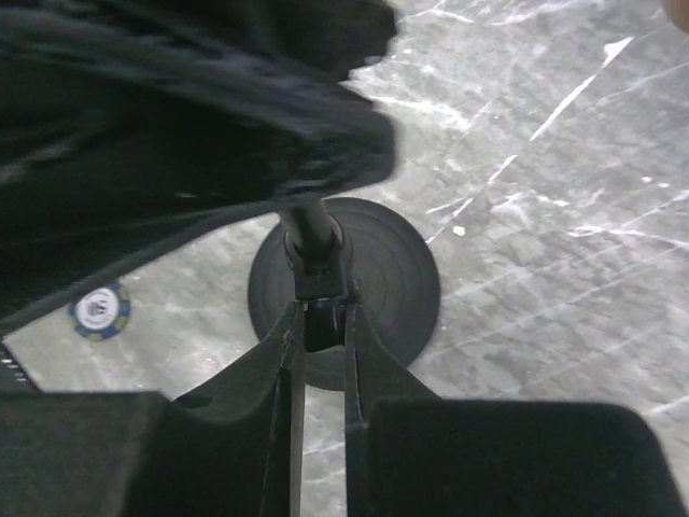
Of the spot at (x=172, y=271) and the spot at (x=193, y=201), the more distant from the viewpoint is the spot at (x=172, y=271).
The range from the camera to the spot at (x=530, y=266) is 28.4 centimeters.
As for the spot at (x=131, y=147) and the spot at (x=640, y=199), the farther away is the spot at (x=640, y=199).
